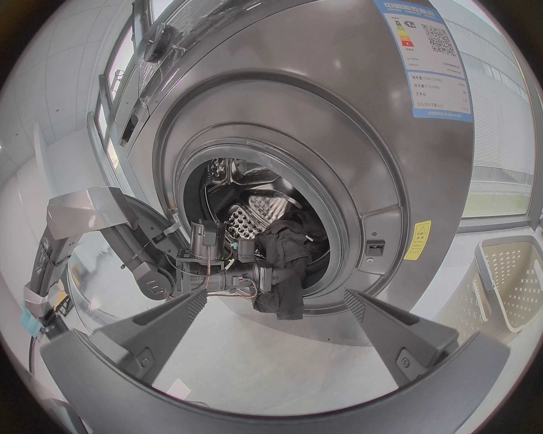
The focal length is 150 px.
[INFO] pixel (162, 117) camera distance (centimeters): 16
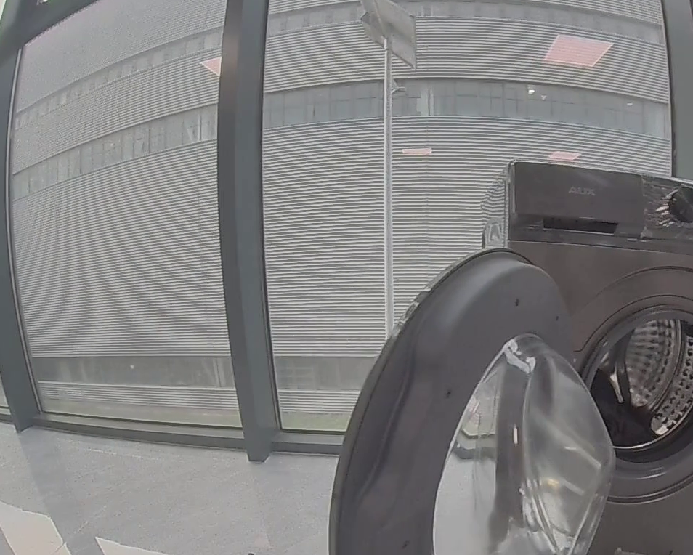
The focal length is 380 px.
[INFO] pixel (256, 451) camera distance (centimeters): 123
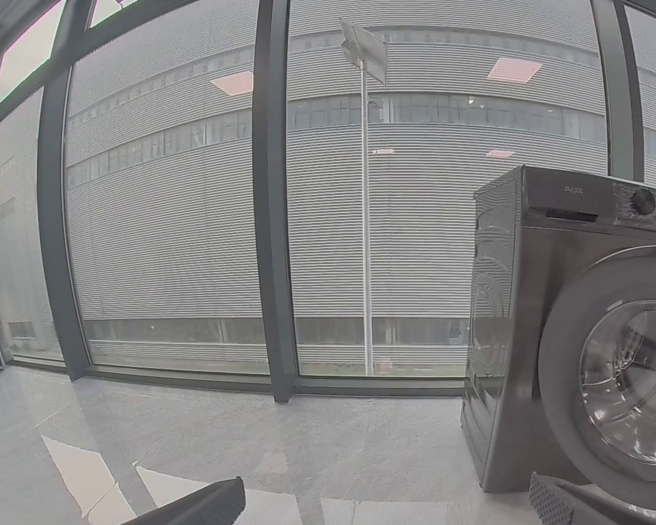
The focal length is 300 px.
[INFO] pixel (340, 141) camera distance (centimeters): 124
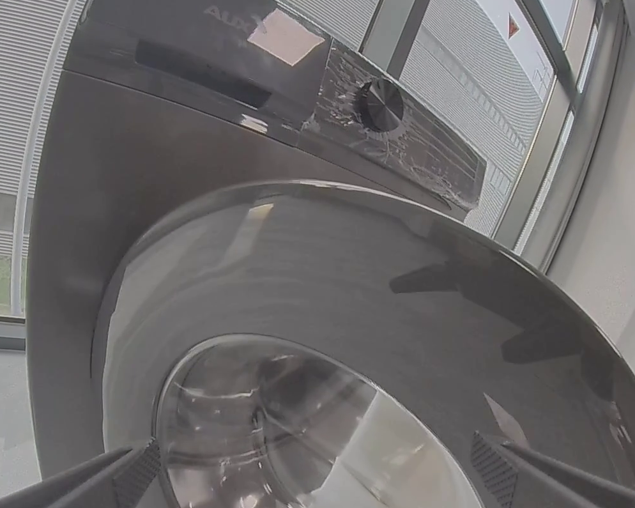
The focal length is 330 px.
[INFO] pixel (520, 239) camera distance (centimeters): 204
